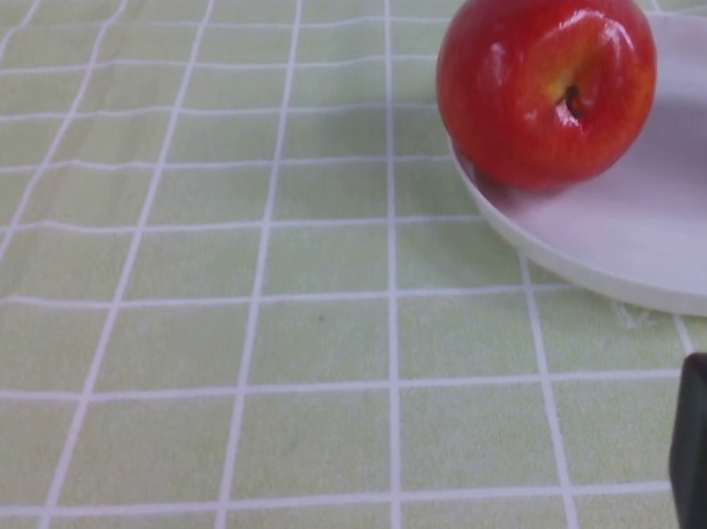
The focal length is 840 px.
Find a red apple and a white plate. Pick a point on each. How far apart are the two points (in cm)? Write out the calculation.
Red apple: pixel (547, 67), depth ≈ 28.1 cm
White plate: pixel (681, 231), depth ≈ 31.4 cm
Offset in the image plane ≈ 7.6 cm
Depth offset = 31.4 - 28.1 = 3.3 cm
Distance = √(offset in the image plane² + depth offset²) = √(7.6² + 3.3²) = 8.3 cm
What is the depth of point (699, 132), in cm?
35.9
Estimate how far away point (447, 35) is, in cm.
30.5
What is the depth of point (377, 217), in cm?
32.6
